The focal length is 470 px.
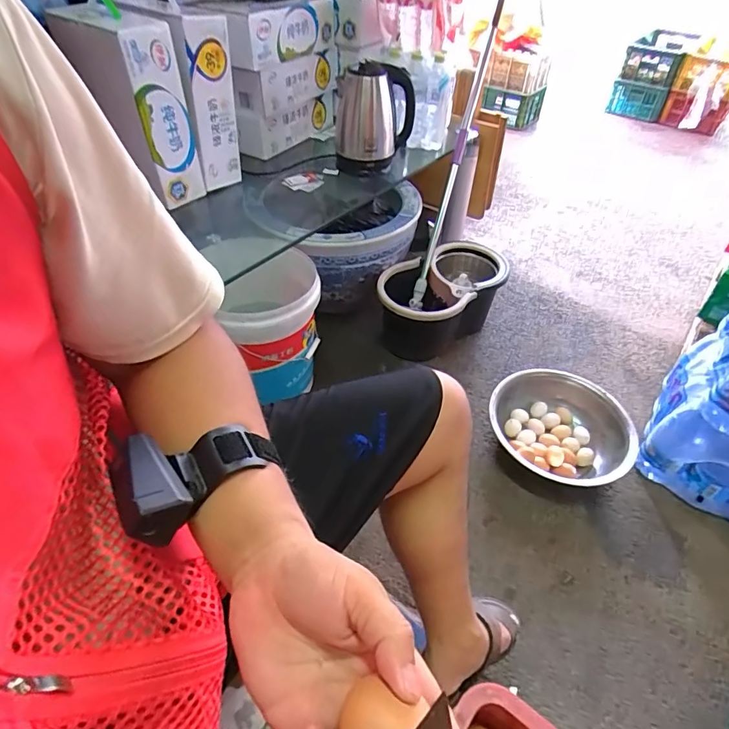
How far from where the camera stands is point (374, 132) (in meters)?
1.119

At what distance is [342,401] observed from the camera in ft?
1.659

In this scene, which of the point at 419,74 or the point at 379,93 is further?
the point at 419,74

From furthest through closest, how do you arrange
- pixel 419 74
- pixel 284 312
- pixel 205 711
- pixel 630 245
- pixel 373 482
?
pixel 630 245
pixel 419 74
pixel 284 312
pixel 373 482
pixel 205 711

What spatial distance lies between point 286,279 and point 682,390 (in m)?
0.955

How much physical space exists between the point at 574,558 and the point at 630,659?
0.187 metres

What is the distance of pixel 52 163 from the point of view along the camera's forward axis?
21.0 cm

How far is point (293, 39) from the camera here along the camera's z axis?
1.085 metres

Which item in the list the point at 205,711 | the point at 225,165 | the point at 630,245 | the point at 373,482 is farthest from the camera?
the point at 630,245

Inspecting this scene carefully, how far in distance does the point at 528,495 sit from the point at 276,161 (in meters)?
1.012

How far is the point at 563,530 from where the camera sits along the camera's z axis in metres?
1.004

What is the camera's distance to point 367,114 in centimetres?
108.8

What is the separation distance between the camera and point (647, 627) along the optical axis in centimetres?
86.6

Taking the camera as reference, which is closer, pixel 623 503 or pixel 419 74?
pixel 623 503

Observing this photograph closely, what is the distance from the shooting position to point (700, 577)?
0.937 metres

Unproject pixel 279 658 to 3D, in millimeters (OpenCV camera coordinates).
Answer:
(-41, 141, 225)

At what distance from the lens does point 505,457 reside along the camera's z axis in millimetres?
1111

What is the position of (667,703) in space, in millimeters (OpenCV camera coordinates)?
(506, 566, 782)

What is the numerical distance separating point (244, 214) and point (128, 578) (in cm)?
110.1

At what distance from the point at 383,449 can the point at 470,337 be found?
1021 millimetres

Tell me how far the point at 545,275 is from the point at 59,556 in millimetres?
1620

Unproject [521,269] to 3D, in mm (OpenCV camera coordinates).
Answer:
(546, -330, 1631)
